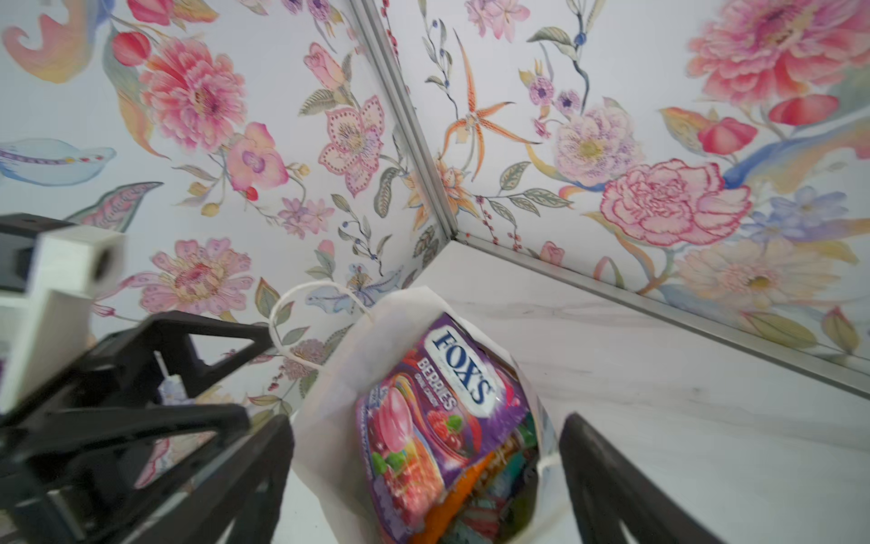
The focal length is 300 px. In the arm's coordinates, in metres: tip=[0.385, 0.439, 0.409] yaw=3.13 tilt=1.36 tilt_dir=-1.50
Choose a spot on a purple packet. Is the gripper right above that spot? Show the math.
Purple packet: pixel (448, 405)
Going straight down, the gripper lands: below the picture
Error right in the picture ≈ -0.034 m
Error up in the picture ≈ 0.083 m
Picture right, in the arm's axes = (cos(yaw), sin(yaw)) = (cos(3.13), sin(3.13)) = (-1.000, 0.012)
Picture up, in the arm's axes = (-sin(yaw), cos(yaw)) = (-0.012, -1.000)
Move = error right × picture right + error up × picture up = -0.034 × (-1.000, 0.012) + 0.083 × (-0.012, -1.000) = (0.033, -0.083) m
Target = tip + move = (0.385, 0.439) + (0.033, -0.083) = (0.418, 0.356) m
Length of the move = √(0.033² + (-0.083)²) = 0.089 m
Lined up (within 0.02 m)? 0.089 ≥ 0.02, so no
